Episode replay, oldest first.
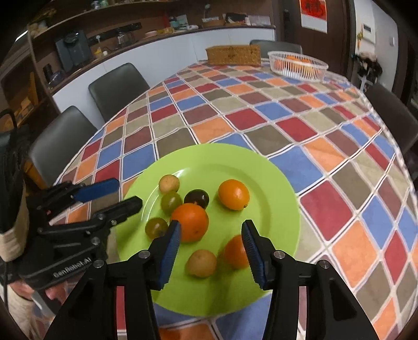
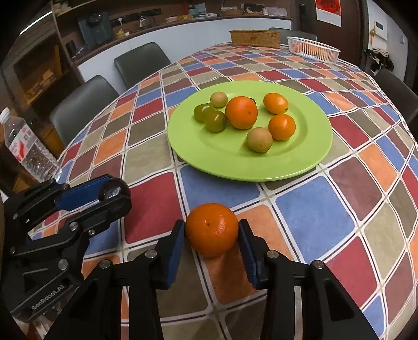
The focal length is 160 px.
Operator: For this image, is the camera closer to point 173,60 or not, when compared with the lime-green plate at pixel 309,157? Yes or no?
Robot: no
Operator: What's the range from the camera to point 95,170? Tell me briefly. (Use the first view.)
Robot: 0.285 m, roughly.
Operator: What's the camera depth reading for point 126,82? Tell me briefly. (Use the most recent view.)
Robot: 0.735 m or so.
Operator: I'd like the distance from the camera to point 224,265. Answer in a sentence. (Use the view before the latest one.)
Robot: Its depth is about 0.147 m.
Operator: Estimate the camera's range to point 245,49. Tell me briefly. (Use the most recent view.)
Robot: Around 0.538 m.
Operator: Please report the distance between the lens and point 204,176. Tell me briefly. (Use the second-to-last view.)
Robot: Estimated at 0.219 m.
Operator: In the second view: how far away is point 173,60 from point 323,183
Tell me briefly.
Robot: approx 1.421 m
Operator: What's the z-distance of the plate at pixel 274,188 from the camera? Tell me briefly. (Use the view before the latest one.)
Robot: About 0.180 m from the camera.
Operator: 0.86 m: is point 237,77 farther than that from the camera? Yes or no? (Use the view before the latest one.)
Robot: no
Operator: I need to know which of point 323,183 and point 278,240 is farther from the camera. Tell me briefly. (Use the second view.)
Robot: Looks like point 323,183.
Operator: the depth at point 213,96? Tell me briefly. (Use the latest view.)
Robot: Maybe 0.218 m.
